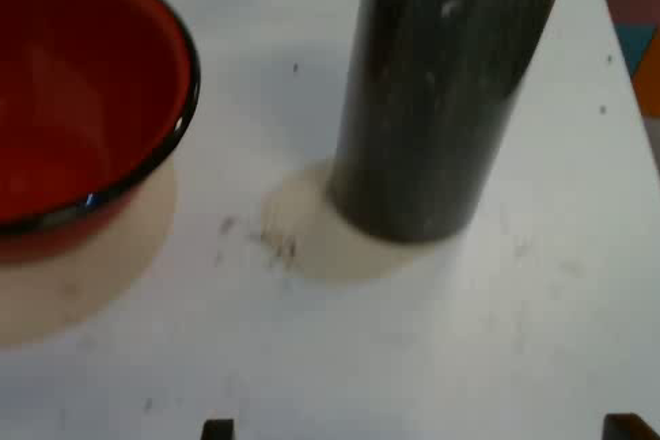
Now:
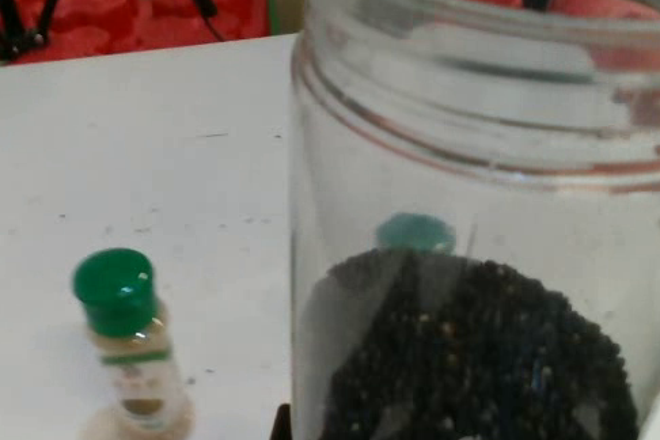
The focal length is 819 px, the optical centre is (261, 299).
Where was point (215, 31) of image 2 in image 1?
out of view
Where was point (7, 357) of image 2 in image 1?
out of view
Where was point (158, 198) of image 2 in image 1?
out of view
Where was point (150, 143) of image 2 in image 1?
out of view
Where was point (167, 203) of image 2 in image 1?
out of view
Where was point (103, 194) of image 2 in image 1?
out of view
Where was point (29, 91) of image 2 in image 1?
out of view
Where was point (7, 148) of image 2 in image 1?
out of view
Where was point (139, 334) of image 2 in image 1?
out of view
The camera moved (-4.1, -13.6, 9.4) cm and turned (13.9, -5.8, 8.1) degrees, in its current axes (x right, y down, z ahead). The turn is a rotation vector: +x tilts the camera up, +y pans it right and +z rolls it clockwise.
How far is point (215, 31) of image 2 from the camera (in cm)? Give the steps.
Same point in image 1: out of view, so can't triangulate
Depth ~ 94.4 cm
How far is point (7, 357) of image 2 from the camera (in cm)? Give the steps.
Same point in image 1: out of view, so can't triangulate
Depth ~ 48.0 cm
